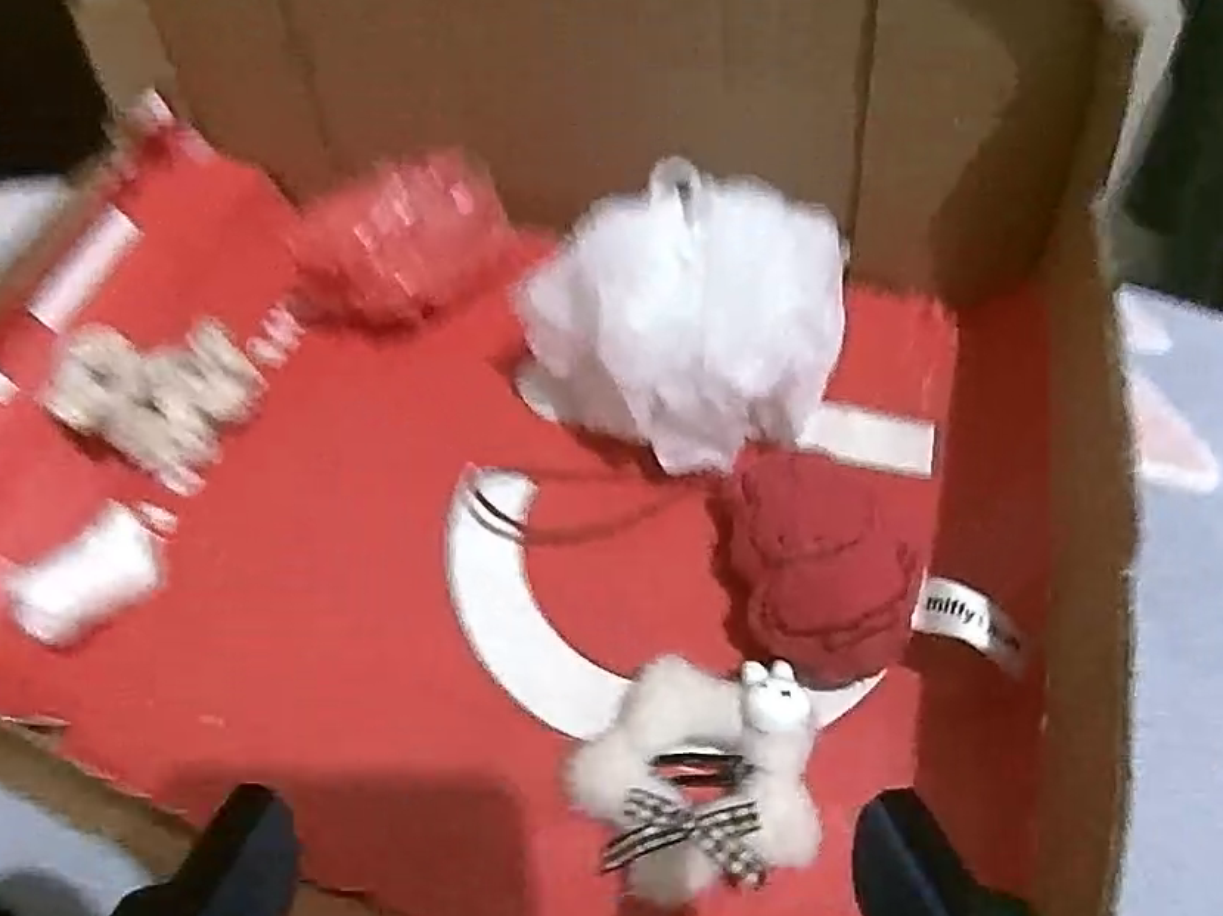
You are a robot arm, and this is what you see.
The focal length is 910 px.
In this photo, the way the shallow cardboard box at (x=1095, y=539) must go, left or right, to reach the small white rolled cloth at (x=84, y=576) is left.
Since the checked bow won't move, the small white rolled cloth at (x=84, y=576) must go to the right in the image to meet it.
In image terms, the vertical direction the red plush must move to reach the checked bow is down.
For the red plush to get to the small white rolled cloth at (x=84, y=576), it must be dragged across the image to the left.
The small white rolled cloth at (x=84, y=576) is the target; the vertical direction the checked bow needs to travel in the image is up.
